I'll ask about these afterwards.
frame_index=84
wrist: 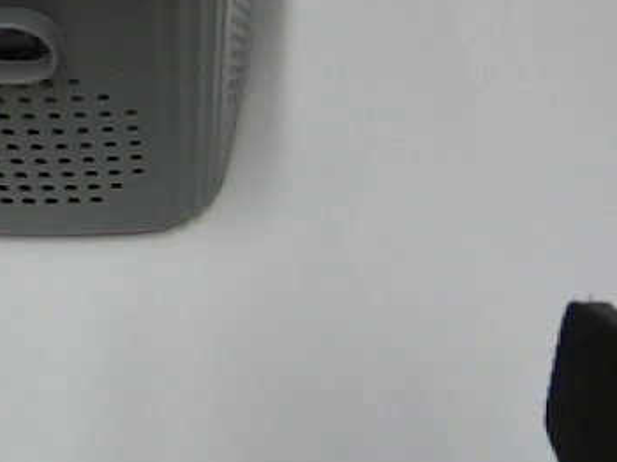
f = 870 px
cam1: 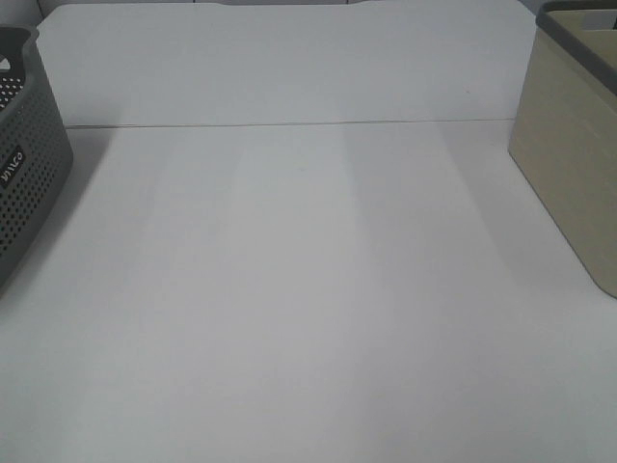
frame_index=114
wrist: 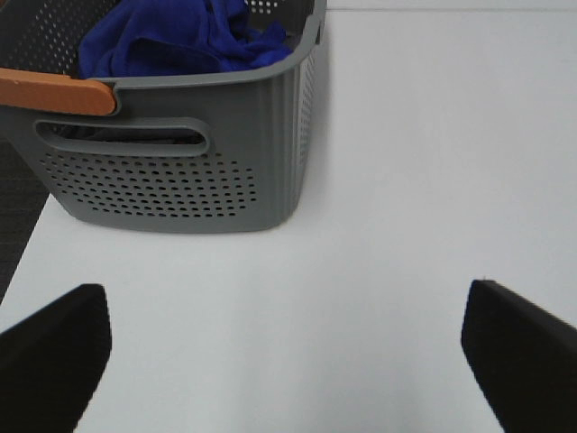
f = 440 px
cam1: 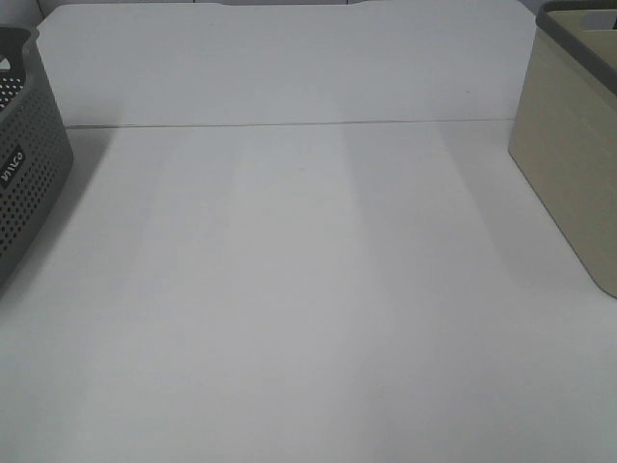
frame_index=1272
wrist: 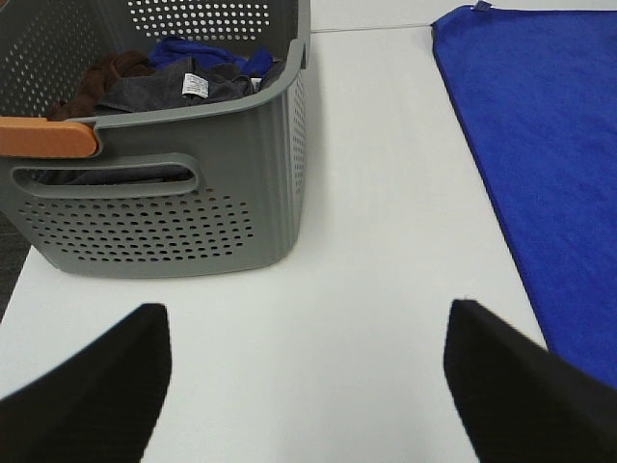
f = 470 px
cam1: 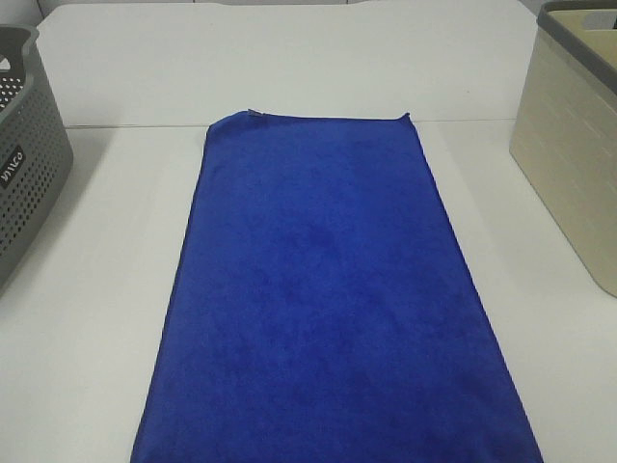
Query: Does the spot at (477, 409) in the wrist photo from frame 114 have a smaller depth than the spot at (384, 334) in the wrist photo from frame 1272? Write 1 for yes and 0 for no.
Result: 1
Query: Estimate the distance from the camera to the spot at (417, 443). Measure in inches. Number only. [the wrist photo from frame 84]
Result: 15.0
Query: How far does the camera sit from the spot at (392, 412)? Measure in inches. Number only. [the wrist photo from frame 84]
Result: 15.2
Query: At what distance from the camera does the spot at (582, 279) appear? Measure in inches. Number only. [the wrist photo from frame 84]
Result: 17.1
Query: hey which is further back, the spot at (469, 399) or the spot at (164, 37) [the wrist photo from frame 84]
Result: spot at (469, 399)
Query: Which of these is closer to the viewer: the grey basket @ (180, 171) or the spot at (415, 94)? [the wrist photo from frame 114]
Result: grey basket @ (180, 171)
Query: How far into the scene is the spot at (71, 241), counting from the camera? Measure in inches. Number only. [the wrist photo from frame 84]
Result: 16.5
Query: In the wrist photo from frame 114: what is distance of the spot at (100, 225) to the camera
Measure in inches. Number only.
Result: 17.0
